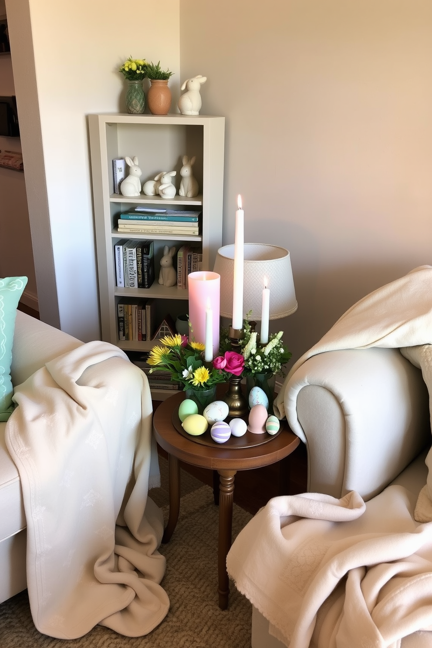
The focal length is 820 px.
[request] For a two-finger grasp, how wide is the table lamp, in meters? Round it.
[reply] Approx. 0.3 m.
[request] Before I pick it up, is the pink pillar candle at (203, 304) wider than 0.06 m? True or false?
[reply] True.
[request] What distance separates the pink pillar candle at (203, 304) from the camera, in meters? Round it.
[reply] Approx. 2.3 m.
